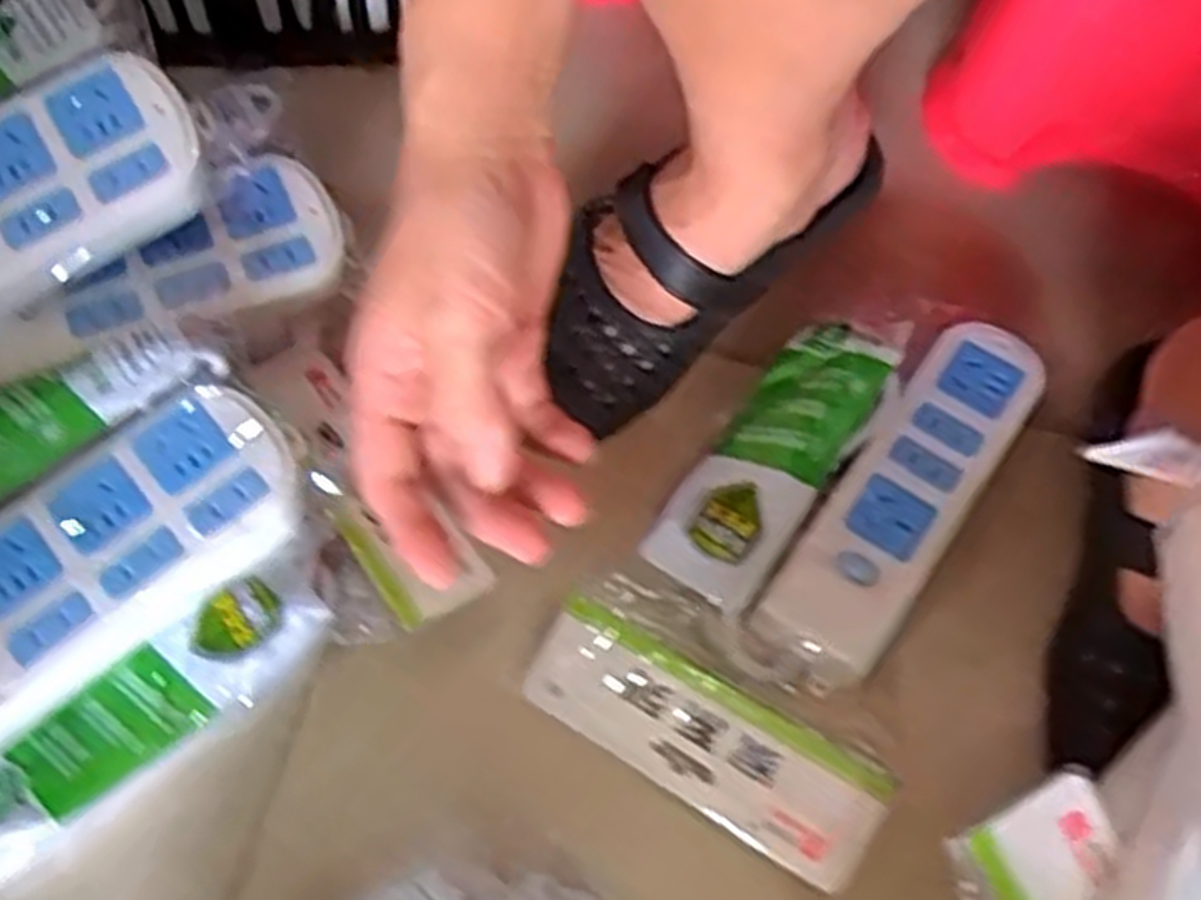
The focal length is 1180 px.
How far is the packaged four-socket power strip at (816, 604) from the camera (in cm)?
54.5
